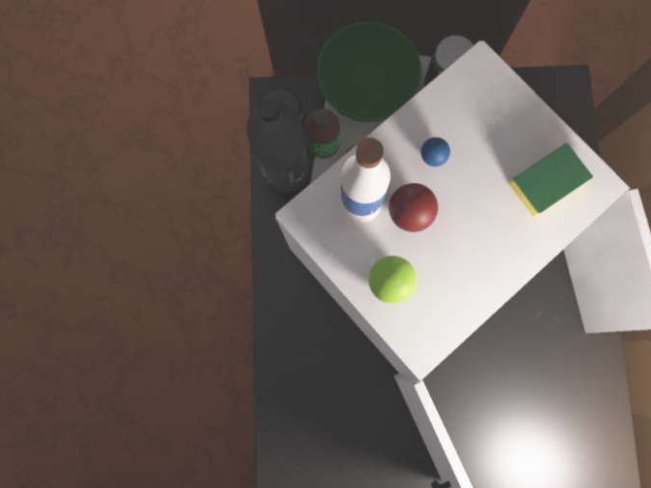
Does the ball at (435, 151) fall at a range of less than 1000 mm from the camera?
yes
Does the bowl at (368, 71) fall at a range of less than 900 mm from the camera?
no
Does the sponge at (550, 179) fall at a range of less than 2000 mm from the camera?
yes
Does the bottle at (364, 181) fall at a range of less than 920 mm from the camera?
yes
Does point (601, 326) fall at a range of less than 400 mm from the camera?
no
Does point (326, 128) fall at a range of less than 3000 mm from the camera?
yes
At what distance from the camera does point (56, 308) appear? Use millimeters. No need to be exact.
1794 mm
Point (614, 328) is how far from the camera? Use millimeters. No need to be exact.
994 mm
